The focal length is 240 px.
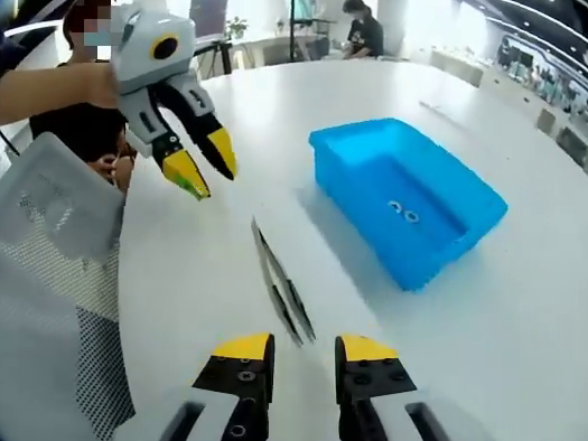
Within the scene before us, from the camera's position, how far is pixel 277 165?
275 mm

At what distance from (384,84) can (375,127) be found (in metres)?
0.393

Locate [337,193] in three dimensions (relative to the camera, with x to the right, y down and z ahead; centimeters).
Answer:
(4.0, -2.5, 21.4)

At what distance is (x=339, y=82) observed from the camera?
509 millimetres

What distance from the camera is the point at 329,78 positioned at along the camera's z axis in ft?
1.735

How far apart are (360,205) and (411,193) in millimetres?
89

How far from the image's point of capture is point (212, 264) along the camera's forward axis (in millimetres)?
189

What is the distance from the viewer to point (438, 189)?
0.709 ft

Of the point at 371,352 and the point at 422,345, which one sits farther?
the point at 422,345

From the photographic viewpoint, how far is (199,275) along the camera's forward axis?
0.596 feet

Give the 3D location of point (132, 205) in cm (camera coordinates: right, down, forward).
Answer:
(-20.4, -2.1, 24.9)

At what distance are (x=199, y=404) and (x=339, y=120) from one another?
385mm

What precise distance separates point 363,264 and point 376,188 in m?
0.095

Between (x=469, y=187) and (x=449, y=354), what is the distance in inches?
5.99

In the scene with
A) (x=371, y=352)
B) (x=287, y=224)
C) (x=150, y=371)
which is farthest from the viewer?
(x=287, y=224)

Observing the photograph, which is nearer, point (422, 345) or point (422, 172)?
point (422, 345)

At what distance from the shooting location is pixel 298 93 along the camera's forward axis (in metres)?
0.451

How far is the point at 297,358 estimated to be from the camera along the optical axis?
0.136 meters

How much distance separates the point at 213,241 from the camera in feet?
0.674

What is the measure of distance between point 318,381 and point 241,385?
0.083 meters

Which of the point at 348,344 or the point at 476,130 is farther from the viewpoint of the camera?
the point at 476,130

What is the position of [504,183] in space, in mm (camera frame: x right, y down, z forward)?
(310, -60, 245)

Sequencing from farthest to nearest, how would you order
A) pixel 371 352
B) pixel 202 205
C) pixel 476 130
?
1. pixel 476 130
2. pixel 202 205
3. pixel 371 352
